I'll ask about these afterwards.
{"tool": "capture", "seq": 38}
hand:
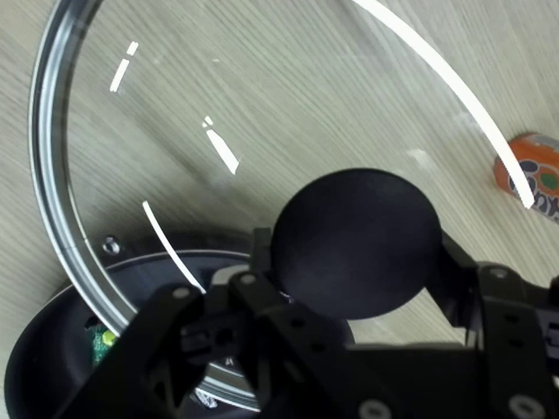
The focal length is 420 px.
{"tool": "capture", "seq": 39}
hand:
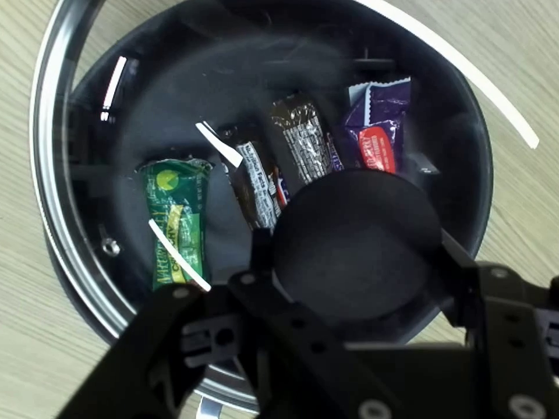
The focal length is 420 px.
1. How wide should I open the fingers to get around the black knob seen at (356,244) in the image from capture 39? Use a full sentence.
In reality, the black knob seen at (356,244) in the image from capture 39 is 5.6 cm wide.
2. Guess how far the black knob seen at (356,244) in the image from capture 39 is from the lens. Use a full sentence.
Looking through the camera, the black knob seen at (356,244) in the image from capture 39 is about 14.6 cm away.
